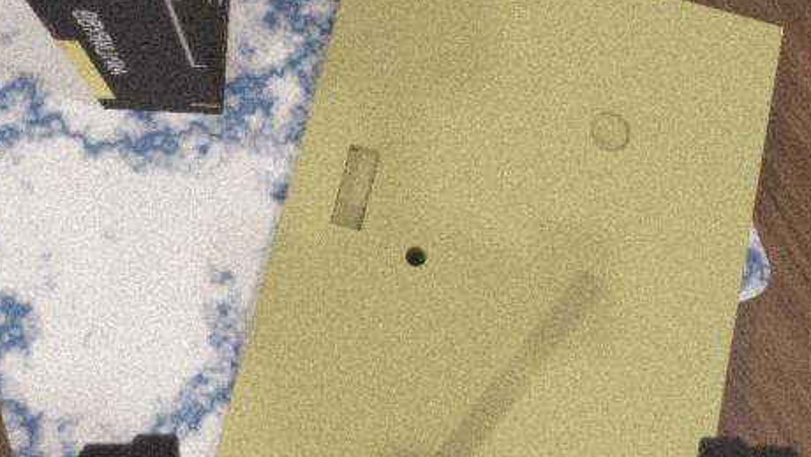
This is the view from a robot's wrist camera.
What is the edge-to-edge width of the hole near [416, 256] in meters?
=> 0.006
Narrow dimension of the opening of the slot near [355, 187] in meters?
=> 0.010
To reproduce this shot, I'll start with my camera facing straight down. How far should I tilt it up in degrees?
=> 13
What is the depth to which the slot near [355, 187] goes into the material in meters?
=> 0.007
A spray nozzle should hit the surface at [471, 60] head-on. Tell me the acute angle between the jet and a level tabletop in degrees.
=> 90
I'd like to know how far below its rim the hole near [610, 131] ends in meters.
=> 0.003
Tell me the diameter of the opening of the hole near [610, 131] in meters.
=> 0.013
